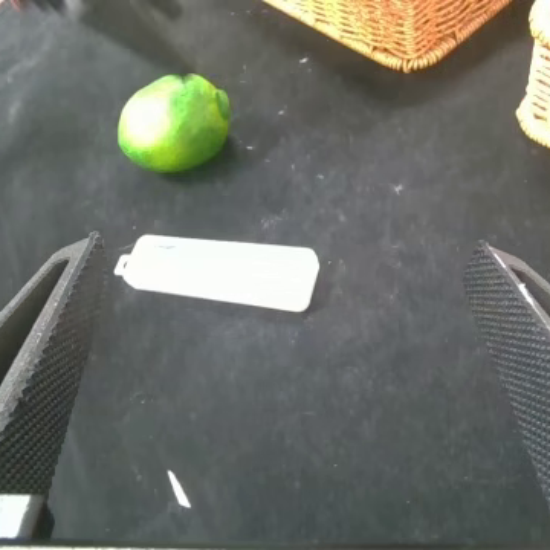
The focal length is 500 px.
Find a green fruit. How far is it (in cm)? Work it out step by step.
Pixel: (171, 132)
Edge pixels: (119, 123), (228, 123)
Size in pixels = 228 - 119 = 109 px
True size: about 7.5 cm
Distance = focal length * true size / size in pixels = 500 * 7.5 / 109 = 34.4 cm
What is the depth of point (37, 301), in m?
0.107
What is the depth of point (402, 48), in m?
0.336
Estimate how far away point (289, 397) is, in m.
0.261
